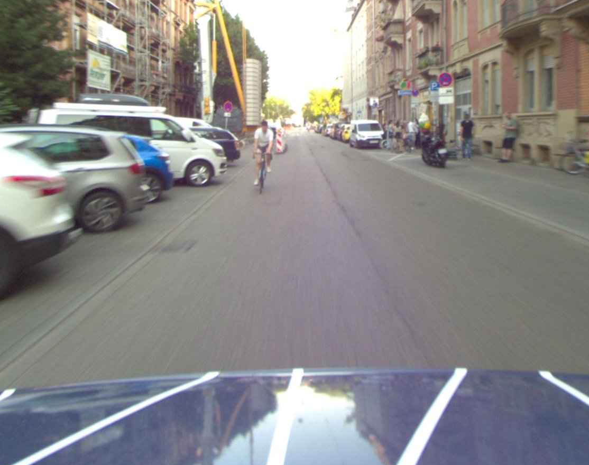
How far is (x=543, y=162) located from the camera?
48.7 feet

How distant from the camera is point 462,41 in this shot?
2119 centimetres

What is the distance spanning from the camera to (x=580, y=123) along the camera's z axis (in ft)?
40.5

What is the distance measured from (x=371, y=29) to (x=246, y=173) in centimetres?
3702

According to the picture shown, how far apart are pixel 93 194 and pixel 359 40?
57258mm

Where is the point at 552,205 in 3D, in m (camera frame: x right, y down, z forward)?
(4.88, -0.57, 9.13)

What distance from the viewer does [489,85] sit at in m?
18.5

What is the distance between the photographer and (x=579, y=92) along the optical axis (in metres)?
12.4

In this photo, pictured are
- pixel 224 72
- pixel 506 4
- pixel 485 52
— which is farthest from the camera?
pixel 224 72

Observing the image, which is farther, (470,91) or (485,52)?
(470,91)

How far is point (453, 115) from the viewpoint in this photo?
23.6m

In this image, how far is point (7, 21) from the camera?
13.0 m

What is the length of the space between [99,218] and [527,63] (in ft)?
47.7

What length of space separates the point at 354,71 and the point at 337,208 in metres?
59.0

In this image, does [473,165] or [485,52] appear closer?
[473,165]

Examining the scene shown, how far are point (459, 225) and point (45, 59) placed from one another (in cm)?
1360

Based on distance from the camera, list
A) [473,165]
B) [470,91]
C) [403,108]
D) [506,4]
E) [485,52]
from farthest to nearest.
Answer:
[403,108], [470,91], [485,52], [473,165], [506,4]

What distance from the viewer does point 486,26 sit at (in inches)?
739

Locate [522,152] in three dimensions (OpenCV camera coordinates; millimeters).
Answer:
(7770, -2777, 16037)

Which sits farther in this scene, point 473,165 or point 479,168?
point 473,165

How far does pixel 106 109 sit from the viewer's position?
460 inches

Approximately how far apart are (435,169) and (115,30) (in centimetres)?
2204

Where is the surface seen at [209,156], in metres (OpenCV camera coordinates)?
(-2.22, -2.06, 12.53)
